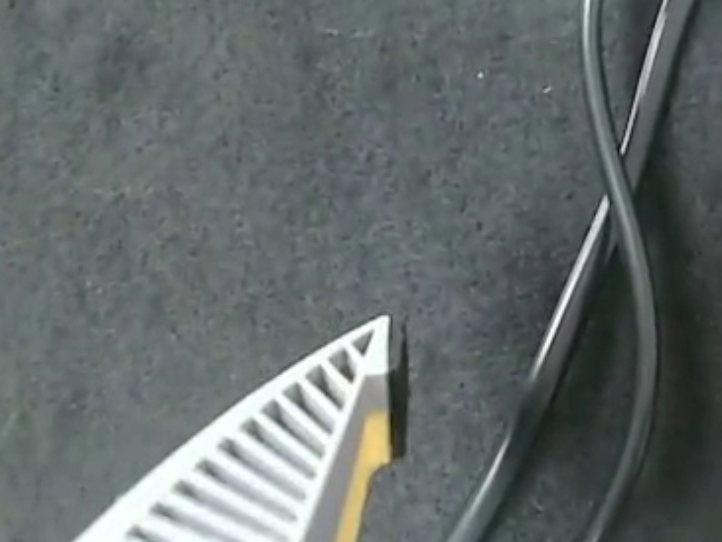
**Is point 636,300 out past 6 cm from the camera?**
Yes

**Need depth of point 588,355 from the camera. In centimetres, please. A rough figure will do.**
14 cm

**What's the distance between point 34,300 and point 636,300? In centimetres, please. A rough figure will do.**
11 cm

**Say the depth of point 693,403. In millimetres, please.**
133 mm

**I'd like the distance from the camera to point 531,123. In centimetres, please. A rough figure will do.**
14 cm

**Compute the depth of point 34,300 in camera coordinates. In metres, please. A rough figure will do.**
0.18 m

